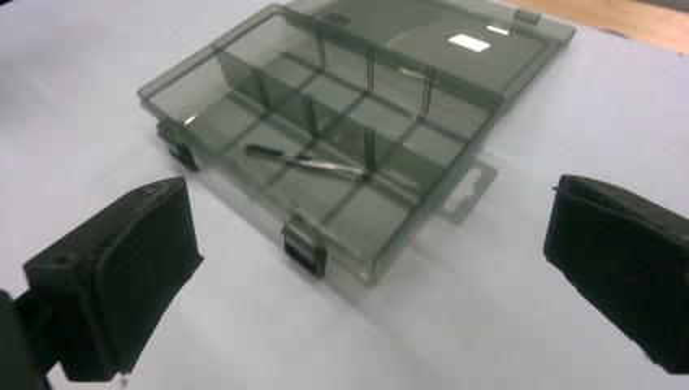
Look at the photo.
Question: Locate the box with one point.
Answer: [342, 122]

